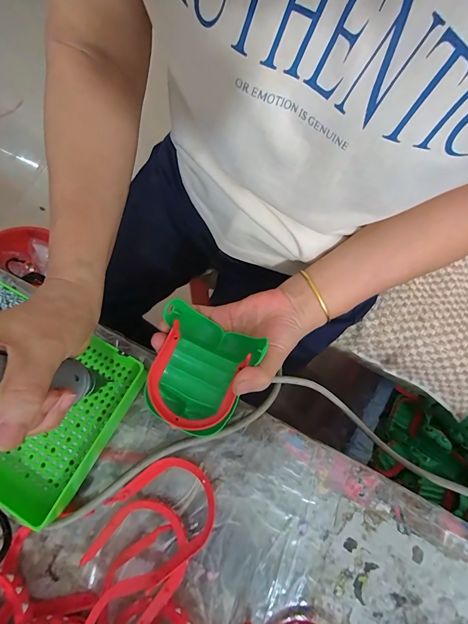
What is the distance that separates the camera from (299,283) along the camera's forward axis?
322 millimetres

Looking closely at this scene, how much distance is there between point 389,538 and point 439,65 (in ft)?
1.08

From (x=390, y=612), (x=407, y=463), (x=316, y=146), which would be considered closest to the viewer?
(x=316, y=146)

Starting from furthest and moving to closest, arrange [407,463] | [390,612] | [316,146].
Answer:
1. [407,463]
2. [390,612]
3. [316,146]

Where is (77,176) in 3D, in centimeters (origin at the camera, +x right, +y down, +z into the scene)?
(-12.4, -10.8, 25.1)

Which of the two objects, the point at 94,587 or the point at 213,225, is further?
the point at 213,225

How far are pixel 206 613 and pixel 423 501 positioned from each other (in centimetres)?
20.3

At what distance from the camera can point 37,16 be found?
1.57 m

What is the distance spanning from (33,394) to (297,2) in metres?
0.25

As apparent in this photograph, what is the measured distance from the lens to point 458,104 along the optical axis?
0.536ft

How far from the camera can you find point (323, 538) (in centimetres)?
26.6

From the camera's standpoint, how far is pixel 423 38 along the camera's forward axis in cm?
15.1

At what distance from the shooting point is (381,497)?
273mm

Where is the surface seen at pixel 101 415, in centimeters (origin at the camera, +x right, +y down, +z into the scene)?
(-12.2, 9.6, 29.1)

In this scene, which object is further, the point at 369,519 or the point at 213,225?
the point at 213,225

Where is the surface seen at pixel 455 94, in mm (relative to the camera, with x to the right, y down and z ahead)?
(112, -110, 160)

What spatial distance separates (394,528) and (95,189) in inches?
14.75

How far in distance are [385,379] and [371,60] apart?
511 mm

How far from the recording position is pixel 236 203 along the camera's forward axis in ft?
1.06

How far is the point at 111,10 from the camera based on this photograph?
0.23m

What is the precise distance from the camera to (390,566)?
259 mm

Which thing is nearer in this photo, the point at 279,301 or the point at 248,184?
the point at 248,184

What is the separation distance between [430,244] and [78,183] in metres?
0.31
